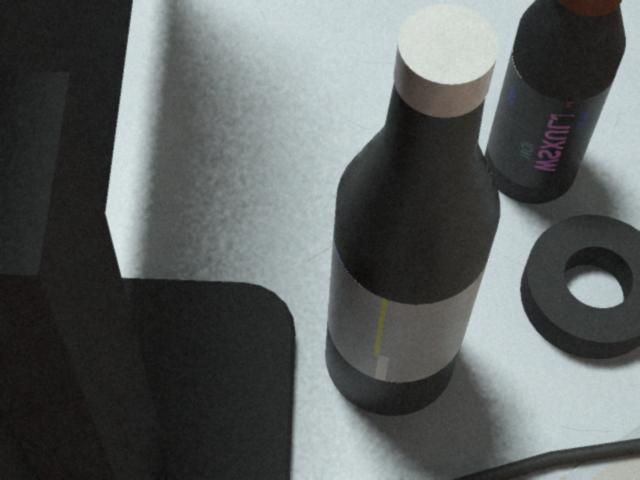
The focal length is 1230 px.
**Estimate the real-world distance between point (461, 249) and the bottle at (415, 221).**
23 mm.

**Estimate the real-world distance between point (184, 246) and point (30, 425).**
244 mm.

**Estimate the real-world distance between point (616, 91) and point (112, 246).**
358 mm.

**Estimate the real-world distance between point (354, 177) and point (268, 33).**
244 mm.

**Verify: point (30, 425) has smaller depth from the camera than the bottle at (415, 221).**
Yes.

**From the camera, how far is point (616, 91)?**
643 mm.

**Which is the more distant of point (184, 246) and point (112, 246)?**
Point (184, 246).

